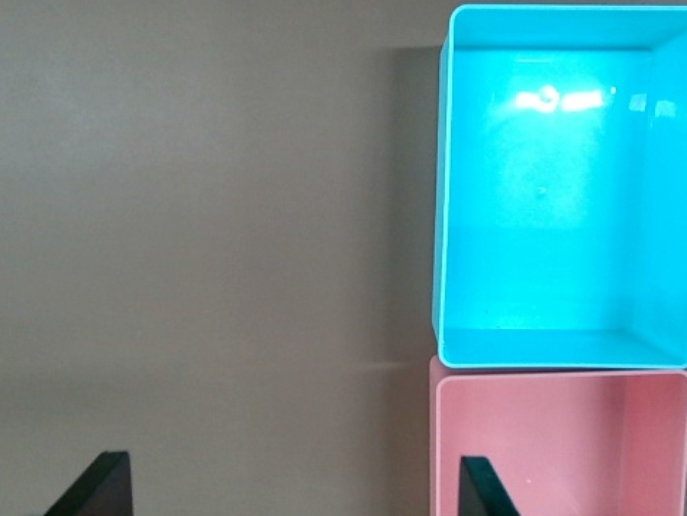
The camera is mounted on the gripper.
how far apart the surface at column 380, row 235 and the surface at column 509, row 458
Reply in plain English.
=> From the surface at column 380, row 235 to the surface at column 509, row 458 it is 29.5 centimetres.
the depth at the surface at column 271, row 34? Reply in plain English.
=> The surface at column 271, row 34 sits 57.7 centimetres from the camera.
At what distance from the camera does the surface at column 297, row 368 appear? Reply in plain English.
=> Measured from the camera, the surface at column 297, row 368 is 62.2 centimetres away.
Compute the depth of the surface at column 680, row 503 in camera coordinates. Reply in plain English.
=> From the lens, the surface at column 680, row 503 is about 54.2 centimetres away.
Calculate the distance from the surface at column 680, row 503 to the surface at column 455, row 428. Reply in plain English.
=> The estimated distance from the surface at column 455, row 428 to the surface at column 680, row 503 is 22.5 centimetres.
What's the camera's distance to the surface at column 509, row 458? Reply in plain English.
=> From the lens, the surface at column 509, row 458 is about 63.5 centimetres away.
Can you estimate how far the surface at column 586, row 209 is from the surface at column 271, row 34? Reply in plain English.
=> The real-world distance between the surface at column 271, row 34 and the surface at column 586, row 209 is approximately 37.9 centimetres.
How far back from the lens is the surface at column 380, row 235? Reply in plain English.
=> The image puts the surface at column 380, row 235 at a depth of 60.4 centimetres.
